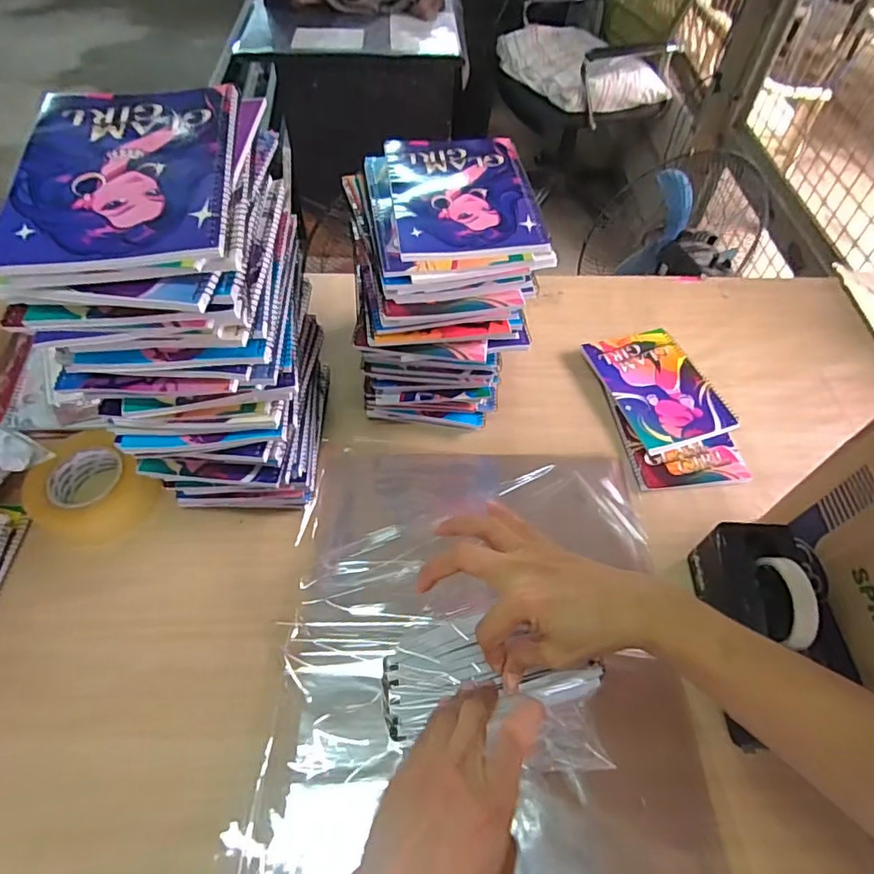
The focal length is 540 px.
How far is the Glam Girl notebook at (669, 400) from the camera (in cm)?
78.7
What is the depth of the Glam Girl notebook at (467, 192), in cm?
57.9
